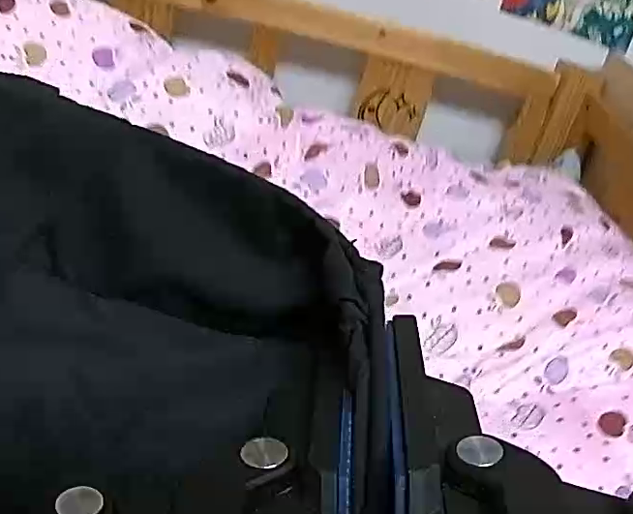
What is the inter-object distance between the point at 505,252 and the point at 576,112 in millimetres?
615

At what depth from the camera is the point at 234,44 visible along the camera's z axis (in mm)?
953

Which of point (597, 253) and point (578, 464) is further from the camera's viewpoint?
point (597, 253)

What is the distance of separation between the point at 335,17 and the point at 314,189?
1.923 ft

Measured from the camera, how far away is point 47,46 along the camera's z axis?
0.40 meters

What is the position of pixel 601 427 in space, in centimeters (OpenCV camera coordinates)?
(15.5, 9.9, 29.7)

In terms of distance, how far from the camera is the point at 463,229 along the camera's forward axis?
1.397 ft

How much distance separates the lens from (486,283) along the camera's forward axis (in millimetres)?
384

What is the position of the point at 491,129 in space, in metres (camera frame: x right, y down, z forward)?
(0.312, -0.225, 1.020)

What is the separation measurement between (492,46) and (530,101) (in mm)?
118

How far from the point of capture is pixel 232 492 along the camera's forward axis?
72 millimetres

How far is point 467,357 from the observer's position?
334 millimetres

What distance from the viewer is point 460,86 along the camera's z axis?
975mm

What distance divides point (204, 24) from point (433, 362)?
0.79m

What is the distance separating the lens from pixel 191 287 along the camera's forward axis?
0.14 m

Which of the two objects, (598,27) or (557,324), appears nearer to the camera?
(557,324)

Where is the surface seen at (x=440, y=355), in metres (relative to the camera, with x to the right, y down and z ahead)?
(0.070, 0.057, 0.335)

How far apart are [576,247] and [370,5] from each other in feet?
2.17

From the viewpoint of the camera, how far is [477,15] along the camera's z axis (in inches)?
36.60

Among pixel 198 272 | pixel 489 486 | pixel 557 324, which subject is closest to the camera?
pixel 489 486

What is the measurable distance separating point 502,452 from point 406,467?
0.52 inches

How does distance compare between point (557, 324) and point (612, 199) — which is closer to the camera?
point (557, 324)

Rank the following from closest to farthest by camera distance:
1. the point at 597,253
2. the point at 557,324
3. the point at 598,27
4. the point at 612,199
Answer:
the point at 557,324
the point at 597,253
the point at 612,199
the point at 598,27
